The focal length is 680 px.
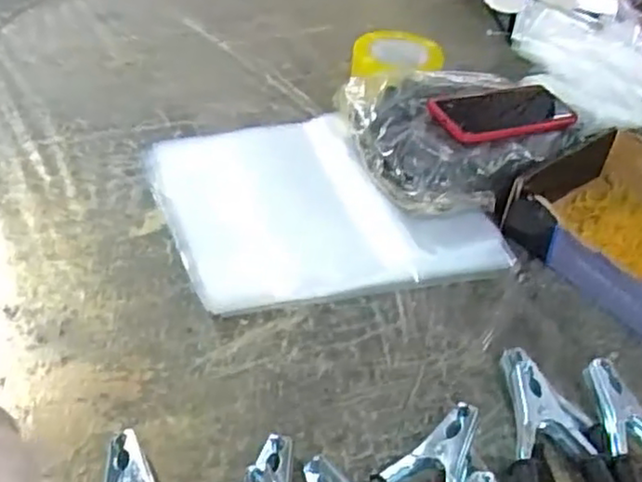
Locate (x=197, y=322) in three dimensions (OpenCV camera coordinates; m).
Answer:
(-0.109, 0.072, 0.610)

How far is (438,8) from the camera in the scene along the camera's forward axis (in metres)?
1.065

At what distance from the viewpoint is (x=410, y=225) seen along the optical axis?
693 millimetres

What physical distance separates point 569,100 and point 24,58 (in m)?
0.685

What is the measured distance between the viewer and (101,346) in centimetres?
59.3

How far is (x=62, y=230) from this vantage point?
0.694 meters

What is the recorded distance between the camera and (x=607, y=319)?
2.038 feet

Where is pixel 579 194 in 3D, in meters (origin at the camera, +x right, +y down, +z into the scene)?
(0.291, -0.053, 0.752)

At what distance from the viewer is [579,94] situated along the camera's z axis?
792 mm

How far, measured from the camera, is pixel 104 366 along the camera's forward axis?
57.8 centimetres

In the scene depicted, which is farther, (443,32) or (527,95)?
(443,32)

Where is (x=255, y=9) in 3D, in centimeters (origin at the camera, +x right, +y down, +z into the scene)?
(-10.1, -35.7, 108.2)

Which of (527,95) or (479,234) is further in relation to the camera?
(527,95)

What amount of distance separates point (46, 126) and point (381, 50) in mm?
416

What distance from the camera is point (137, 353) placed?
0.587 meters

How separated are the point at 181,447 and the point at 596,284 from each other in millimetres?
393

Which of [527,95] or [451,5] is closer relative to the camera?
[527,95]

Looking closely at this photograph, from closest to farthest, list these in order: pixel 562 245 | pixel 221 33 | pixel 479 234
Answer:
pixel 562 245 < pixel 479 234 < pixel 221 33

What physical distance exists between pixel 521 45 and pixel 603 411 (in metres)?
0.488

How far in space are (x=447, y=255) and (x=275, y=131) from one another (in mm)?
261

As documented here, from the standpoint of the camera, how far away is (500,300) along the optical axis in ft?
2.115

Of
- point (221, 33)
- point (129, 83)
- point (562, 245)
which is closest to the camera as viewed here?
point (562, 245)

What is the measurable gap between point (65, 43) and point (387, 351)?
64.5 cm
